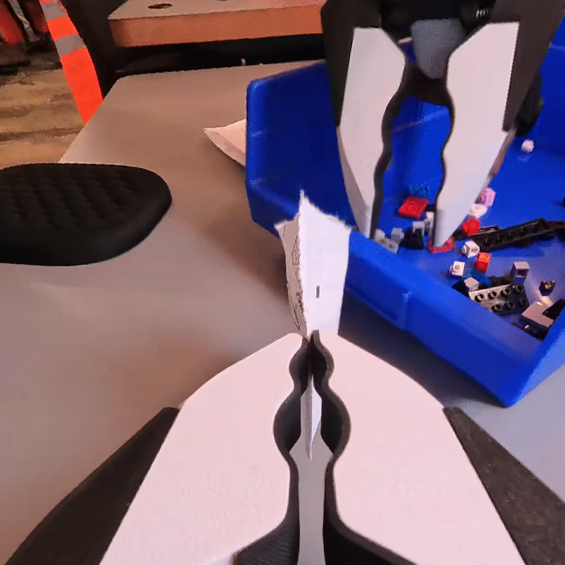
Depth estimate for the spot at pixel (472, 416), please.
=> 19.7 cm
The spot at pixel (547, 537) vs the spot at pixel (219, 162), which is nearer the lens?
=> the spot at pixel (547, 537)
What's the distance to the spot at pixel (256, 1) from the camera position?
=> 73.0 cm
